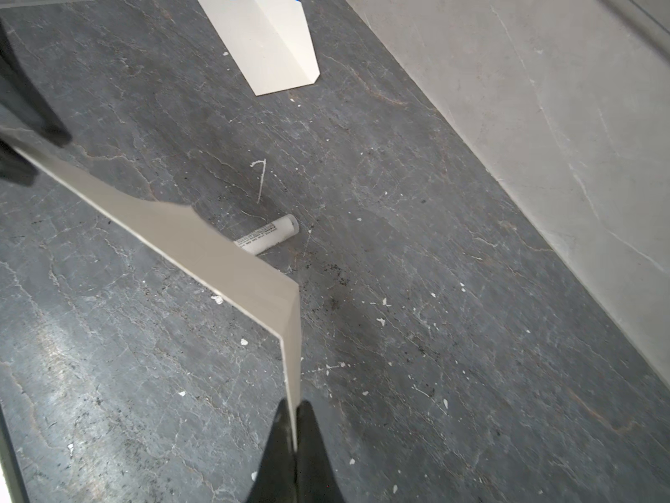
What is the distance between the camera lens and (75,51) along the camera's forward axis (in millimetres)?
340

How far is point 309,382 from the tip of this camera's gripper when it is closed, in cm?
22.2

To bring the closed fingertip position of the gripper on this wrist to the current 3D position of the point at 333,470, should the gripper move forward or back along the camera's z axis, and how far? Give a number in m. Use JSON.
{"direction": "back", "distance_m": 0.027}

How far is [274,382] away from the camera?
28.7 centimetres

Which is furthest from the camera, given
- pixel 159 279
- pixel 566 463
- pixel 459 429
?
pixel 566 463

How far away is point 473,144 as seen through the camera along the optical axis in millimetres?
572

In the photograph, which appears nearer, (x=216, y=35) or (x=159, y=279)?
(x=159, y=279)

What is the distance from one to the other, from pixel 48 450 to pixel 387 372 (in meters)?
0.325

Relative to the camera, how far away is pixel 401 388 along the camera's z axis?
337 mm

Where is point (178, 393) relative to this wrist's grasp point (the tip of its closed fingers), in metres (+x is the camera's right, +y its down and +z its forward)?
(-0.135, 0.077, 0.157)

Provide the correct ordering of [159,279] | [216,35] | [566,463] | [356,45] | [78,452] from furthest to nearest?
[356,45], [216,35], [566,463], [159,279], [78,452]

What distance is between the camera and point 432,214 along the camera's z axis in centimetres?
46.2

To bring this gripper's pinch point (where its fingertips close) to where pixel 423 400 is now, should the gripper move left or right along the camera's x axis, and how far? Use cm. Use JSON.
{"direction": "right", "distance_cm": 11.3}

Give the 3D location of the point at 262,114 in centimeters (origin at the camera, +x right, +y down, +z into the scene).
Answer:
(-11.3, -19.5, 41.6)

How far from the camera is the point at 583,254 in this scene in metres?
0.530

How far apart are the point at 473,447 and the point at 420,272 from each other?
19.6cm

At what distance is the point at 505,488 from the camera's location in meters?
0.341

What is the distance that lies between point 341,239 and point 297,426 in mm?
310

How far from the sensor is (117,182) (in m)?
0.298

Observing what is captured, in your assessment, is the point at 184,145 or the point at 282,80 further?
the point at 282,80

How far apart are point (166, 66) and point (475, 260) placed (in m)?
0.533

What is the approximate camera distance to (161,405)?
242 mm

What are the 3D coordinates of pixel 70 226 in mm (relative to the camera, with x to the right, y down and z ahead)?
(-281, -25, 264)

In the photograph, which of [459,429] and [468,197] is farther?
[468,197]

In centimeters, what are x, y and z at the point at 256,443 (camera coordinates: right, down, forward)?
(-7.6, 17.2, 26.1)

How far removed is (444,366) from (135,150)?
0.459 metres

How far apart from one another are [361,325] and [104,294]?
0.919ft
